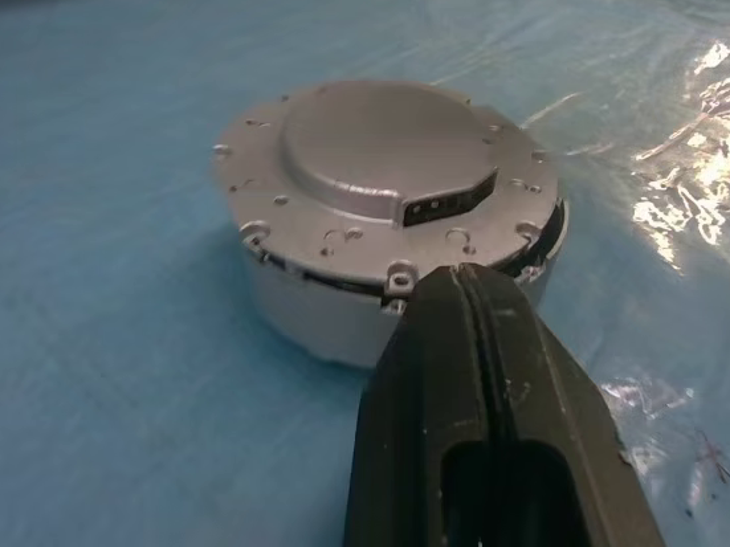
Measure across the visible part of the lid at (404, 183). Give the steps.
Actual size ~ 8.4 cm
Edges: (221, 183), (557, 183)
Size in the image = 557 - 221 = 336 px
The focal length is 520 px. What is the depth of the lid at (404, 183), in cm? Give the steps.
Distance = focal length * actual size / size in the image = 520 * 8.4 / 336 = 13.0 cm
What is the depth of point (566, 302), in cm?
16.2
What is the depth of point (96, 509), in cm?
10.6
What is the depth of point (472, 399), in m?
0.064
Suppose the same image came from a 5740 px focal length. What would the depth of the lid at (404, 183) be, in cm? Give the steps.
Distance = focal length * actual size / size in the image = 5740 * 8.4 / 336 = 143.5 cm
